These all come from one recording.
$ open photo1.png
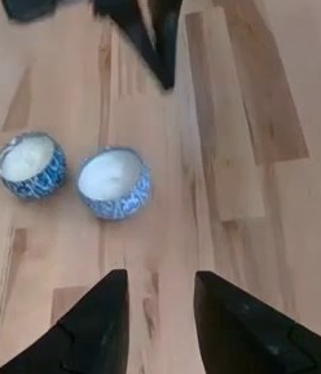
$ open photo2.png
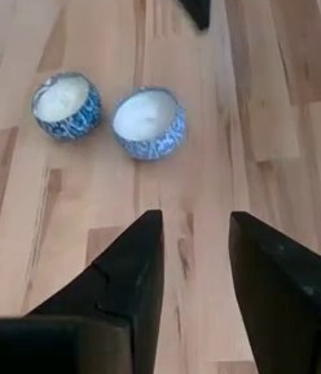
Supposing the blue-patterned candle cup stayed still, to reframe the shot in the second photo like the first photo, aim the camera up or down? Up
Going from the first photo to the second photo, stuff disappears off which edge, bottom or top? Top
